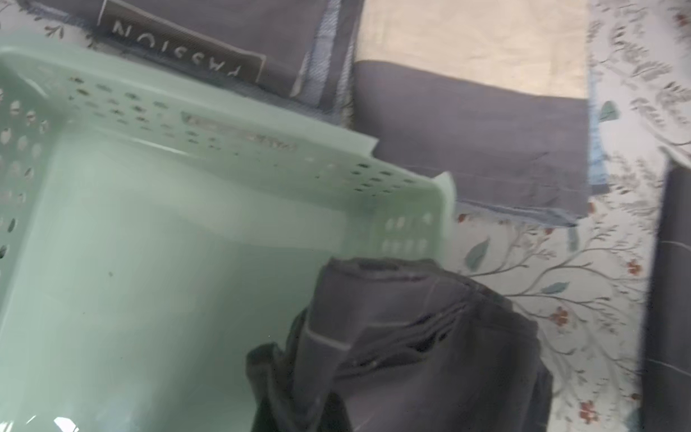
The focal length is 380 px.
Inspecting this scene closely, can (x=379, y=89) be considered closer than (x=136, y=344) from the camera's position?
No

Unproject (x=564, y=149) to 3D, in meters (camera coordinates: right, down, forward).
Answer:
(0.176, -0.053, 0.337)

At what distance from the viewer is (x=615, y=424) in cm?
35.5

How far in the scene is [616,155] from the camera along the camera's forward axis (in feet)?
1.252

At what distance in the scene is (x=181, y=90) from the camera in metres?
0.177

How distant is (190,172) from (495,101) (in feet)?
0.808

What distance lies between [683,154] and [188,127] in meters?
0.455

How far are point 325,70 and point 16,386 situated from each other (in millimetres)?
286

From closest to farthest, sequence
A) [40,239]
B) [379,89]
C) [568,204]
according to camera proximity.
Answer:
[40,239] → [379,89] → [568,204]

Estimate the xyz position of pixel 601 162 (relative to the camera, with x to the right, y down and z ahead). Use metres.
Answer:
(0.221, -0.045, 0.365)

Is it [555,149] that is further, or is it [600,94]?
[600,94]

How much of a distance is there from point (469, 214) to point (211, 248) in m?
0.208

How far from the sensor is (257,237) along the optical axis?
26.9cm

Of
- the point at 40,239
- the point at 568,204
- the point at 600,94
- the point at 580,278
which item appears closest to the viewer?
the point at 40,239

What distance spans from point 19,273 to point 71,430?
0.099 metres

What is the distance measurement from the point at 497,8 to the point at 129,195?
12.61 inches

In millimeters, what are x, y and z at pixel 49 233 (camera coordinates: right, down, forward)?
(-195, 11, 224)

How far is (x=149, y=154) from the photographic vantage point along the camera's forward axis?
0.813 ft

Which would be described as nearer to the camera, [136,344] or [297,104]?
[136,344]

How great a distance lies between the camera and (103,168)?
0.237m

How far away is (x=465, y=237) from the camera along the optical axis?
0.324 m

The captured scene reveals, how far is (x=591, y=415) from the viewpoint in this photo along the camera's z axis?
348 millimetres

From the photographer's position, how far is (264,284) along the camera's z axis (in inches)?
10.55
